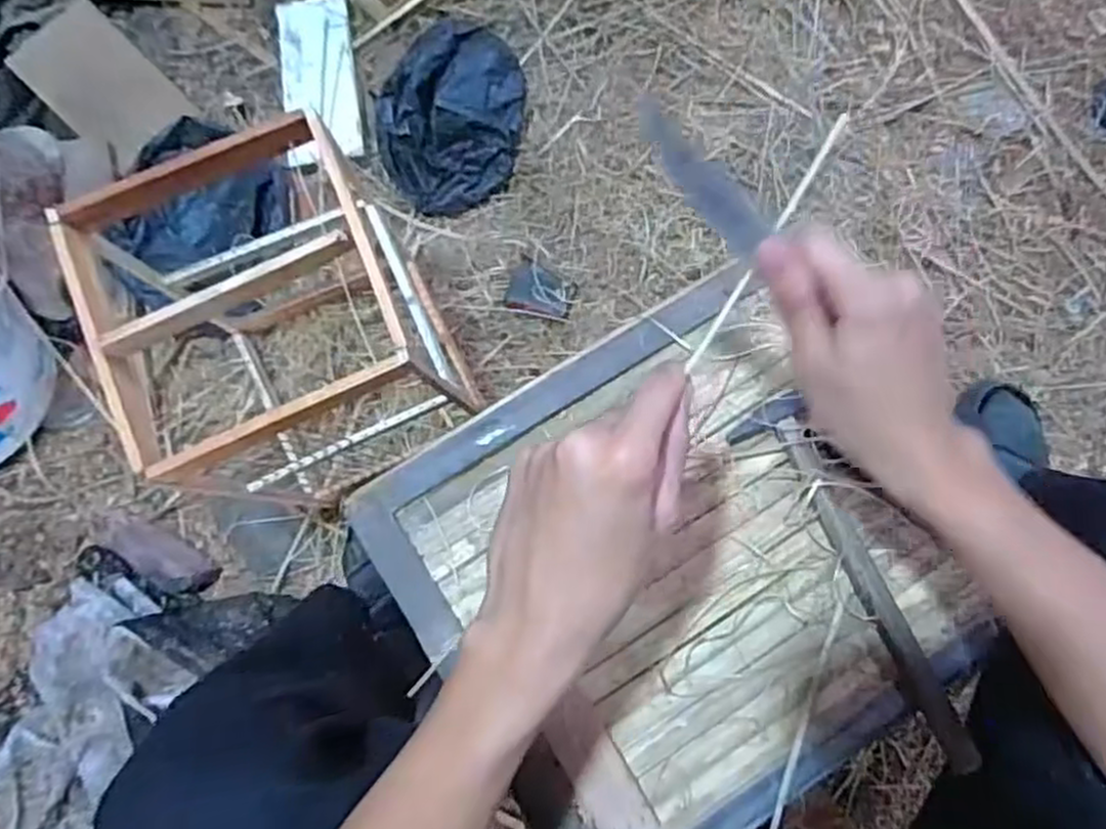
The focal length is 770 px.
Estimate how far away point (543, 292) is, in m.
0.95
